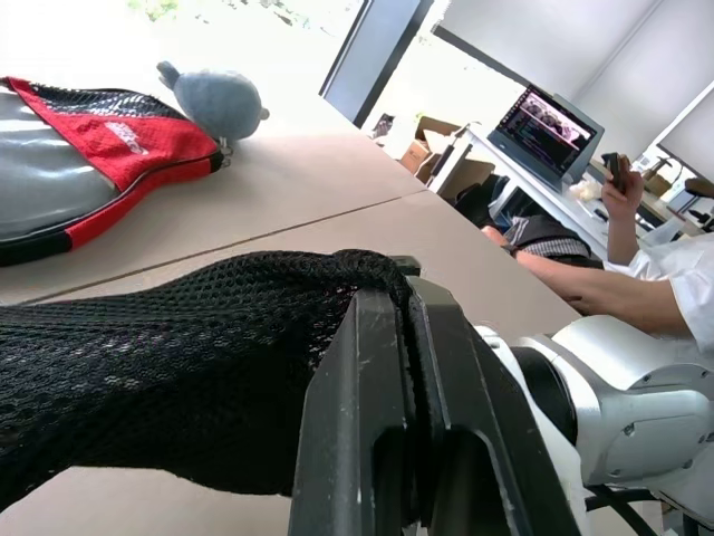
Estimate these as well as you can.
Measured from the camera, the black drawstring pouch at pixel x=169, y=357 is 100 millimetres away.
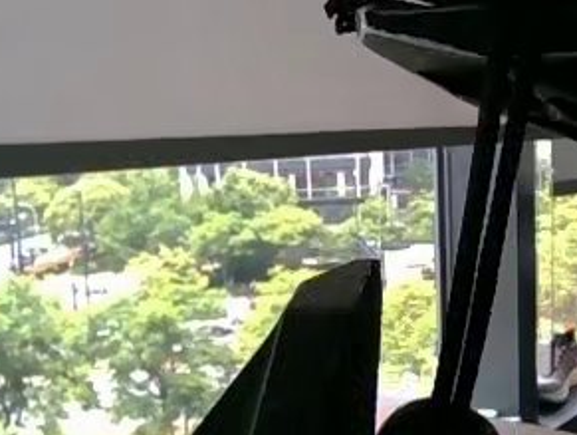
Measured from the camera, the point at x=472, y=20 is 96 millimetres away.
